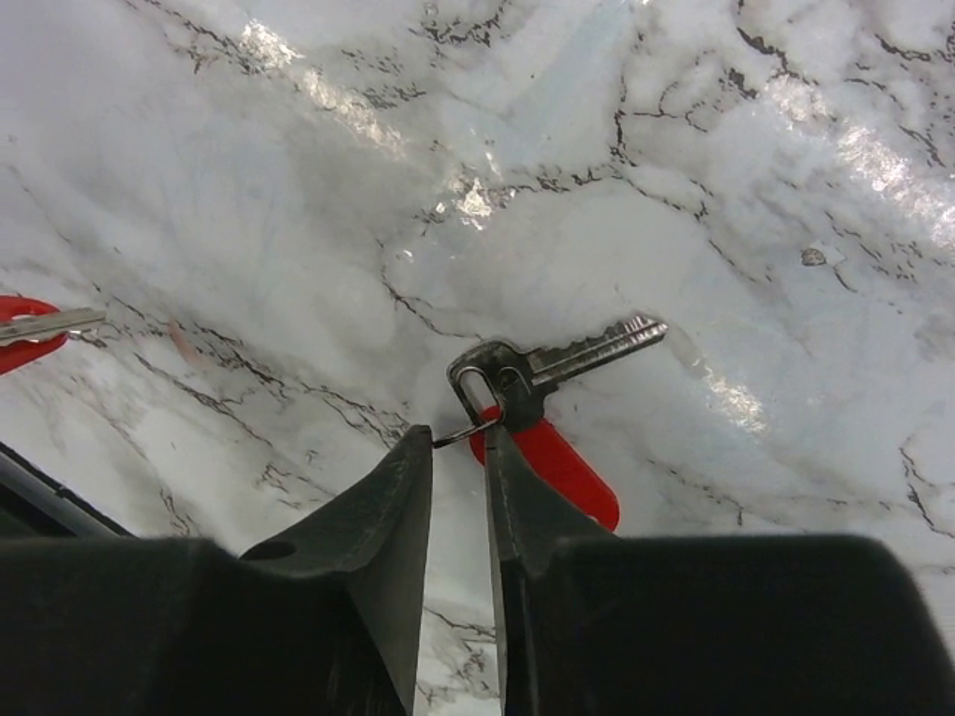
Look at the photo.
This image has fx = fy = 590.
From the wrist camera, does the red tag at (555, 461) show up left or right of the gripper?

Right

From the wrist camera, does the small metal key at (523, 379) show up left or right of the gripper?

Right

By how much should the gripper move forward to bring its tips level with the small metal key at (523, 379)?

0.8 centimeters

